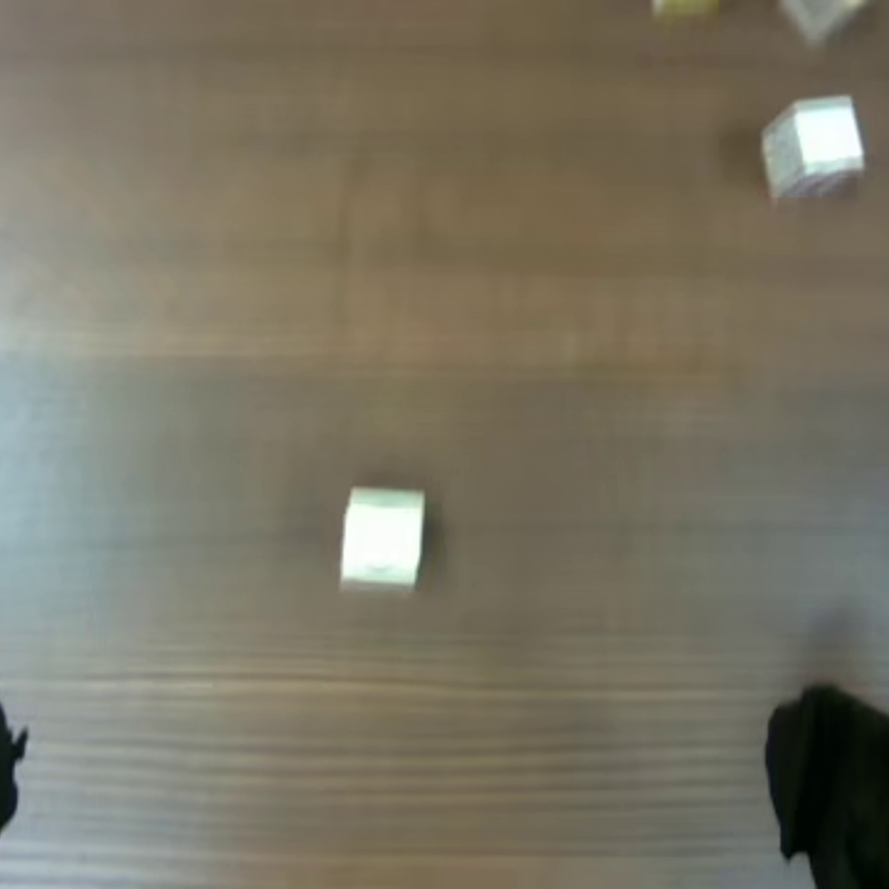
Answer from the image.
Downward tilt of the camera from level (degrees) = 79°
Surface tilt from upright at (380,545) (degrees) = 86°
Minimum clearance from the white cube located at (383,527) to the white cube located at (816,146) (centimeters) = 22.8 cm
